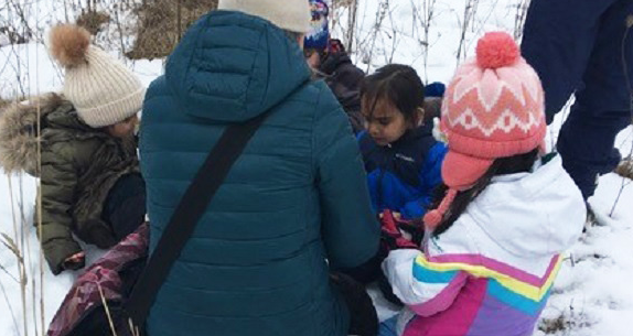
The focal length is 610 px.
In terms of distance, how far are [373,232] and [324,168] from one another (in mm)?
303

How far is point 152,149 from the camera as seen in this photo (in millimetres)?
1545

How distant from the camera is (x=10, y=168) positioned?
7.54 feet

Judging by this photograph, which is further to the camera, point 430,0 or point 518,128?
point 430,0

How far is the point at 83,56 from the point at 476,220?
5.23 feet

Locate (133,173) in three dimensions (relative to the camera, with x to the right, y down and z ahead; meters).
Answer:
(-0.76, 0.02, 2.47)

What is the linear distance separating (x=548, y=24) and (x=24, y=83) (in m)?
2.80

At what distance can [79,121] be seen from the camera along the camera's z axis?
2.44m

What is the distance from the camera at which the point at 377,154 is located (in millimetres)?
2434

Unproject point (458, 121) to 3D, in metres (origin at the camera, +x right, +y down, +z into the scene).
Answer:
(0.37, -0.12, 1.66)

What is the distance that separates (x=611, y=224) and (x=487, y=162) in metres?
1.26

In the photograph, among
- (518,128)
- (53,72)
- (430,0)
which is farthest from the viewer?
(430,0)

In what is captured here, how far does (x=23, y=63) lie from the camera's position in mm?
3660

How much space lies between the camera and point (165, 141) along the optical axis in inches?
59.4

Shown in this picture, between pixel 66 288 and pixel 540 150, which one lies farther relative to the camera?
pixel 66 288

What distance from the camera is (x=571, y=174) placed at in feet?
8.44

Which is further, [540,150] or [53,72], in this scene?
[53,72]

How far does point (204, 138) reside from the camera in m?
1.46

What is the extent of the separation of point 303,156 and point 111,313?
0.81 m

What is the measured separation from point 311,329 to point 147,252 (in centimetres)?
71

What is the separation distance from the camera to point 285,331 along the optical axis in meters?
1.60

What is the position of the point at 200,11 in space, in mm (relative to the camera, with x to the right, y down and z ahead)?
(-809, -1084, 4210)

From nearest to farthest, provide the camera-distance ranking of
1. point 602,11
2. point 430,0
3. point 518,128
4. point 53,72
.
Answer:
point 518,128 < point 602,11 < point 53,72 < point 430,0
